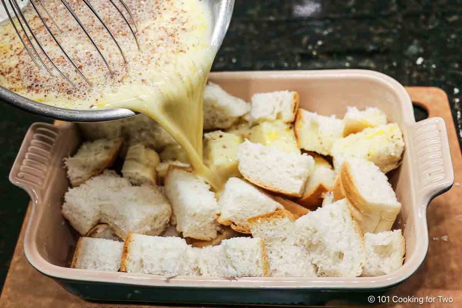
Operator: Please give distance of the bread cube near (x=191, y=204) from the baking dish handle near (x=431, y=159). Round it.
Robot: 17 cm
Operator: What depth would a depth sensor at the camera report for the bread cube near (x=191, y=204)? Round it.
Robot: 50 cm
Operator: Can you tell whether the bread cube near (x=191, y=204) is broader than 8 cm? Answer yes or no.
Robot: no
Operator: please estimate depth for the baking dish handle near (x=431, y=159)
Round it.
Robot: 48 cm
